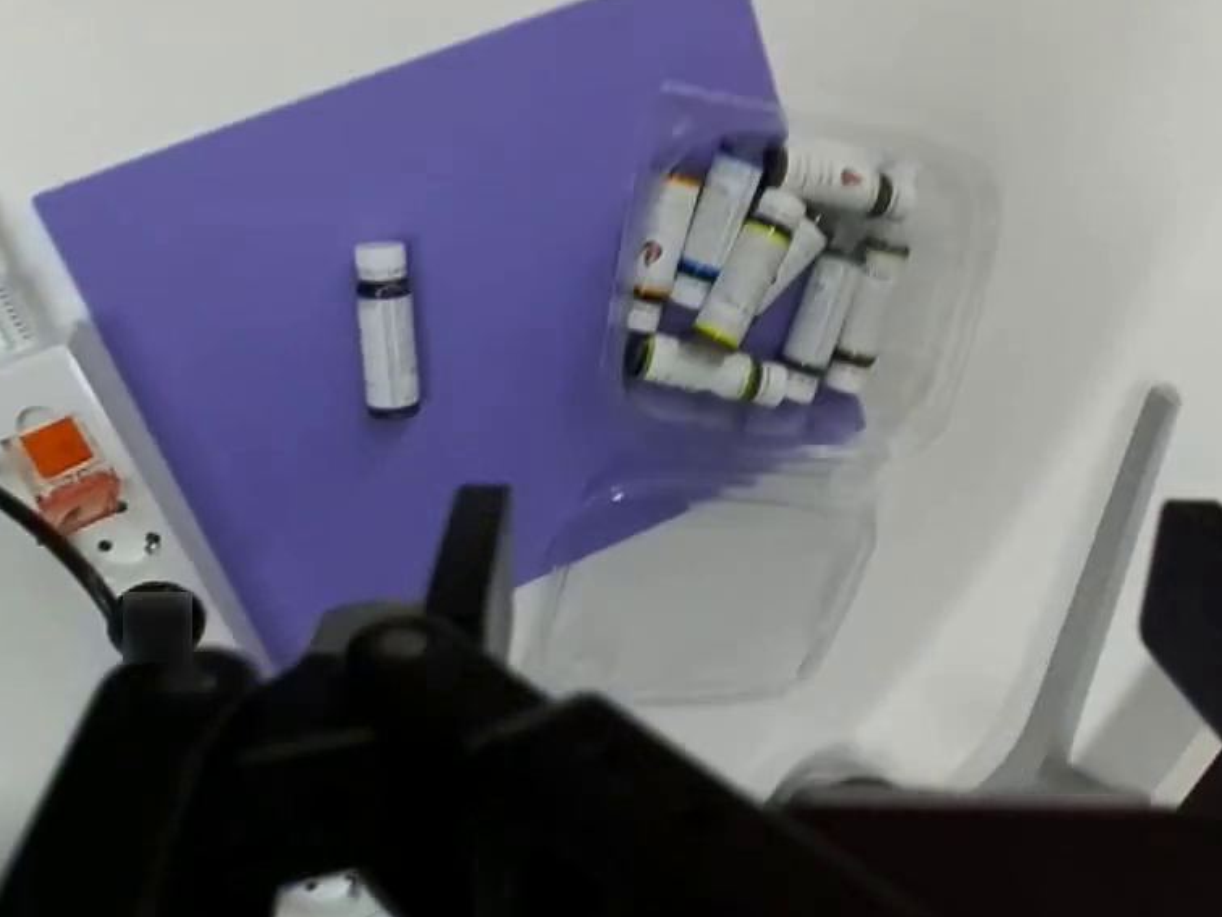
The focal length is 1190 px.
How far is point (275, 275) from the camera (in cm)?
51.8
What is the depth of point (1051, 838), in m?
0.09
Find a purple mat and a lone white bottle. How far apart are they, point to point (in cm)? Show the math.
Purple mat: pixel (527, 136), depth ~ 53.6 cm
Lone white bottle: pixel (388, 330), depth ~ 51.7 cm
Difference across the image ~ 10.7 cm
Depth difference = 53.6 - 51.7 = 1.9 cm
Straight-line distance = sqrt(difference across the image**2 + depth difference**2) = sqrt(10.7**2 + 1.9**2) = 10.9 cm
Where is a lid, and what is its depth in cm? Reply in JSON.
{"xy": [707, 605], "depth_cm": 64.4}
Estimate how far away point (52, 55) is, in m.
0.47
